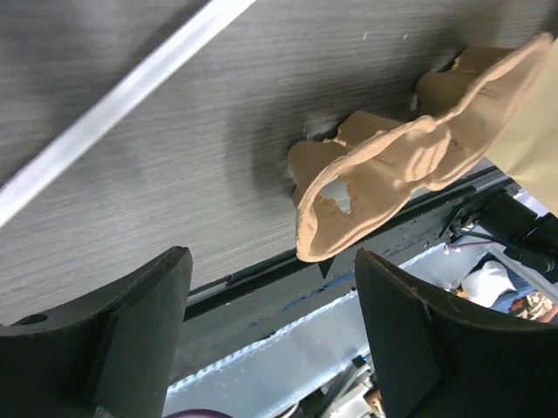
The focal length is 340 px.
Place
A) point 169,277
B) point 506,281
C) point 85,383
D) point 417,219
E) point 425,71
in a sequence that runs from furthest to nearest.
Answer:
point 506,281
point 417,219
point 425,71
point 169,277
point 85,383

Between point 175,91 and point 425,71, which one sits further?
point 425,71

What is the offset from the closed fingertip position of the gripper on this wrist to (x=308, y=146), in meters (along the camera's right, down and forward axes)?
(0.020, -0.055, 0.048)

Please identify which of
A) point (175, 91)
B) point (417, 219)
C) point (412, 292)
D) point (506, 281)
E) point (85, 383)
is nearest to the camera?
point (85, 383)

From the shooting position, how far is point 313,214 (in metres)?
0.199

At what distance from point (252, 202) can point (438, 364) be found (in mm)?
167

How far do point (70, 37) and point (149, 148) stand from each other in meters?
0.054

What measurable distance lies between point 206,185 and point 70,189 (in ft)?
0.221

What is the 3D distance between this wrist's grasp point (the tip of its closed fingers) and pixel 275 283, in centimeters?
18.2

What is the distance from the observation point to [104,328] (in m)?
0.073

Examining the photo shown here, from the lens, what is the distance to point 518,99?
25.0cm

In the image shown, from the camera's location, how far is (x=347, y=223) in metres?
0.244

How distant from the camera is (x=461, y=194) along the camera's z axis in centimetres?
46.5

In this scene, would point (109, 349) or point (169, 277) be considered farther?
point (169, 277)

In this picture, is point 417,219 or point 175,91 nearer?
point 175,91

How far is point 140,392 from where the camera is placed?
3.63 inches

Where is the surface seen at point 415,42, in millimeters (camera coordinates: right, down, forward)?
(84, -105, 210)

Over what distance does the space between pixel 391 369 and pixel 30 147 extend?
15.0 centimetres

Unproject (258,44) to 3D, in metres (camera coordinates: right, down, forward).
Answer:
(-0.010, -0.075, 0.154)

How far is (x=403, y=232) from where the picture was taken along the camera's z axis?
42.7cm

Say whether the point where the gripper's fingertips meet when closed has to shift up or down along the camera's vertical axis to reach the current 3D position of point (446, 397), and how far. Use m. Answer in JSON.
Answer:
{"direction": "down", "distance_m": 0.021}

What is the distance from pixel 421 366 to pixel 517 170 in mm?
358

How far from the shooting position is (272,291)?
1.081ft

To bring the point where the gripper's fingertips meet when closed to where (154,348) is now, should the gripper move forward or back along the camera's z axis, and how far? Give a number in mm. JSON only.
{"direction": "back", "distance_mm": 46}

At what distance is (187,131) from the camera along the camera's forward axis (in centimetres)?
16.3

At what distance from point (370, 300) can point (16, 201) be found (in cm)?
14.5

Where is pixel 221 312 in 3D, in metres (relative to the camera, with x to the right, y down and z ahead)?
(-0.052, 0.089, 0.301)
